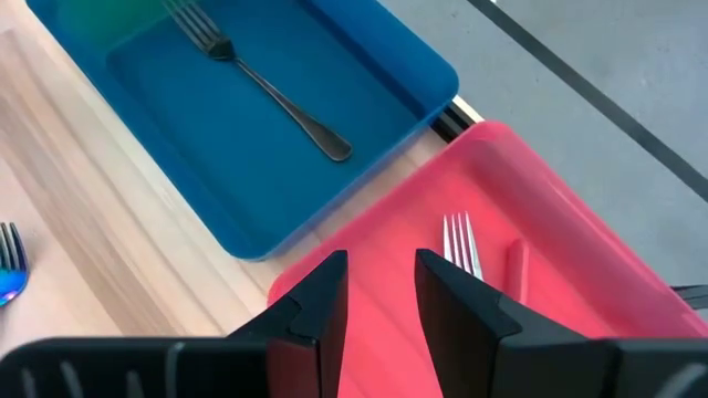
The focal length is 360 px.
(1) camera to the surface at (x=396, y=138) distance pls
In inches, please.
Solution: 11.4 in.
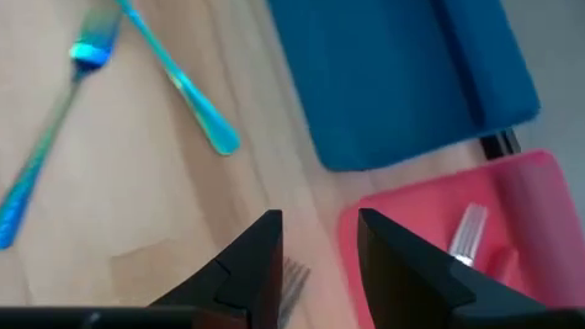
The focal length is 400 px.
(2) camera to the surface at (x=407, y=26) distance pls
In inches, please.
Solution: 14.9 in.
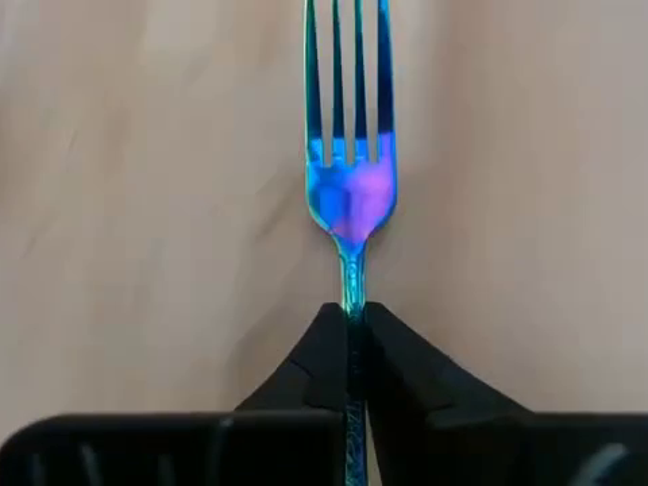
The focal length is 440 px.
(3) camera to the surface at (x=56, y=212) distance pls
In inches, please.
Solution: 4.9 in.
